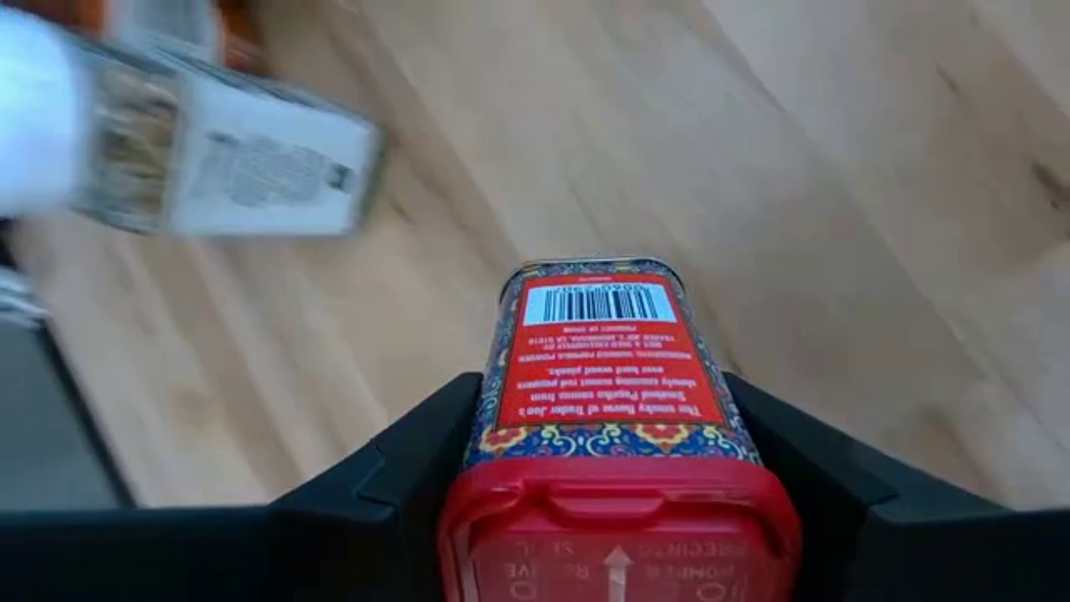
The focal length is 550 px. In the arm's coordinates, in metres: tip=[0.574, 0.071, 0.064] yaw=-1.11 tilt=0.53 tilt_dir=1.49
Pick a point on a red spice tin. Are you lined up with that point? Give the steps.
Red spice tin: pixel (606, 353)
Going straight down, the gripper lands at: (678, 345)
Error right in the image ~ 0.010 m, ignoring height (the point only appears left of the landing spot because of the viewpoint)
Error up in the image ~ 0.013 m
Image right, in the arm's axes = (cos(yaw), sin(yaw)) = (cos(-1.11), sin(-1.11)) = (0.445, -0.896)
Image up, in the arm's axes = (-sin(yaw), cos(yaw)) = (0.896, 0.445)
Move = error right * image right + error up * image up = 0.010 * (0.445, -0.896) + 0.013 * (0.896, 0.445) = (0.016, -0.003) m
Goal = tip + move = (0.574, 0.071) + (0.016, -0.003) = (0.590, 0.068) m
Distance to move = sqrt(0.016**2 + (-0.003)**2) = 0.016 m
Lined up (within 0.02 m)? 0.016 < 0.02, so yes
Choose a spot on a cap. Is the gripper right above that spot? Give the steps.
Cap: pixel (619, 519)
Going straight down, the gripper lands at: (678, 345)
Error right in the image ~ 0.020 m, ignoring height (the point only appears left of the landing spot because of the viewpoint)
Error up in the image ~ 0.000 m
Image right, in the arm's axes = (cos(yaw), sin(yaw)) = (cos(-1.11), sin(-1.11)) = (0.445, -0.896)
Image up, in the arm's axes = (-sin(yaw), cos(yaw)) = (0.896, 0.445)
Move = error right * image right + error up * image up = 0.020 * (0.445, -0.896) + 0.000 * (0.896, 0.445) = (0.009, -0.018) m
Goal = tip + move = (0.574, 0.071) + (0.009, -0.018) = (0.583, 0.053) m
Distance to move = sqrt(0.009**2 + (-0.018)**2) = 0.02012 m
Lined up (within 0.02 m)? 0.02012 >= 0.02, so no
